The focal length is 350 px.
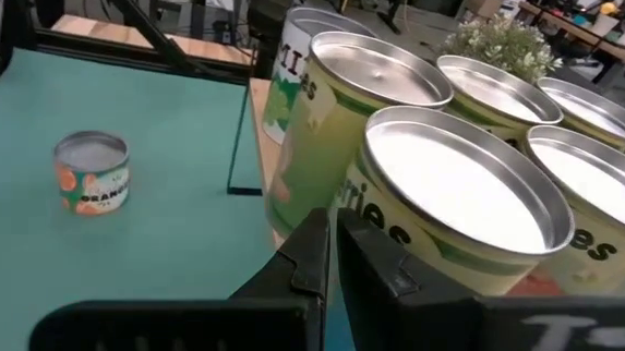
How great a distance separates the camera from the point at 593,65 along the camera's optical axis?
3118 mm

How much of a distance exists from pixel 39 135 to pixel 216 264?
0.256m

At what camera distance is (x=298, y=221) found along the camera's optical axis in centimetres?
18.4

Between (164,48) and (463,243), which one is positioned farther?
(164,48)

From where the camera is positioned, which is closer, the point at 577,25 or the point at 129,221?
the point at 129,221

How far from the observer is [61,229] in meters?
0.315

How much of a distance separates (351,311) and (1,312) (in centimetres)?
29.7

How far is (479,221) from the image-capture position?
0.098 metres

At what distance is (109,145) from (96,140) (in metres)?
0.014

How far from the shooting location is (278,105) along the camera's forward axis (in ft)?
0.805

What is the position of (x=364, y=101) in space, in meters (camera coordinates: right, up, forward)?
(0.020, 0.028, 0.136)

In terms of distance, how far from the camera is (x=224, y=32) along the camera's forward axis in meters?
2.493

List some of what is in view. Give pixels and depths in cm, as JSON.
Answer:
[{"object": "orange-label can", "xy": [91, 173], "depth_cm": 30.7}]

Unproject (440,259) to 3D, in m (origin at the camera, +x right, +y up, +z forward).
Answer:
(0.033, -0.022, 0.093)

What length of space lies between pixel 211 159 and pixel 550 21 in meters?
3.879

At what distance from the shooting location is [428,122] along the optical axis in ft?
0.421

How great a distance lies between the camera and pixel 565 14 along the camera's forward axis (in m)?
3.278

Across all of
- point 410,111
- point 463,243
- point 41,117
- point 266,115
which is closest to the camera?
point 463,243
